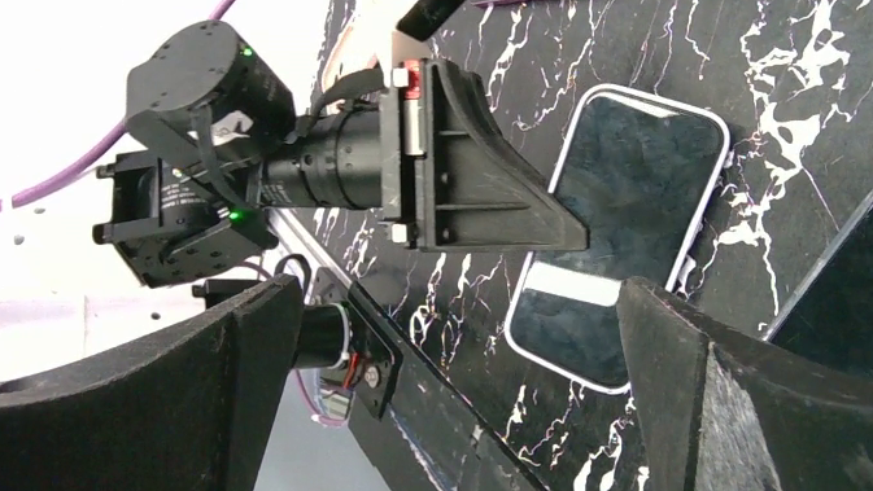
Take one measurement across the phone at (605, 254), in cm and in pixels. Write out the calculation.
True size ≈ 16.6 cm
Edges: (561, 373), (664, 100)
Apparent size = sqrt((664 - 561)^2 + (373 - 100)^2) = 292 px
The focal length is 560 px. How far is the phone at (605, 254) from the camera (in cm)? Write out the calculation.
Depth = focal length * true size / apparent size = 560 * 16.6 / 292 = 31.8 cm
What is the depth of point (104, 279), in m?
0.327
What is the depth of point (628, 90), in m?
0.316
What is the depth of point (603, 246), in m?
0.314
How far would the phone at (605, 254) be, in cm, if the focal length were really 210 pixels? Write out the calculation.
Depth = focal length * true size / apparent size = 210 * 16.6 / 292 = 11.9 cm
